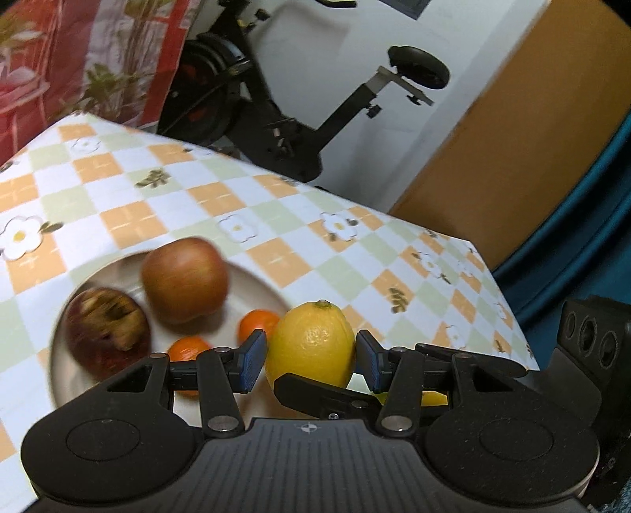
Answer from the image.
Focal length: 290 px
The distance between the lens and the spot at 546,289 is 56.7 cm.
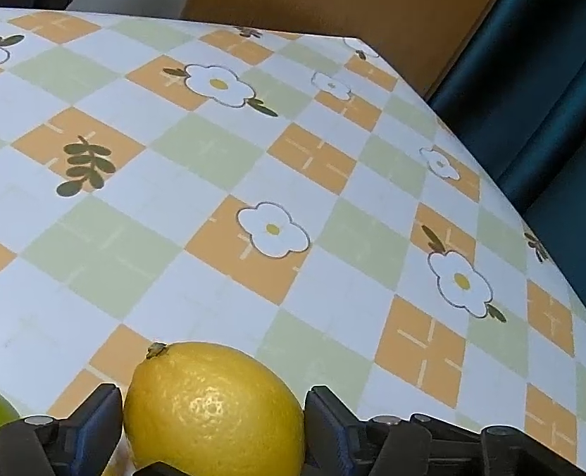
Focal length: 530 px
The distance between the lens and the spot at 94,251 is 22.9 cm.
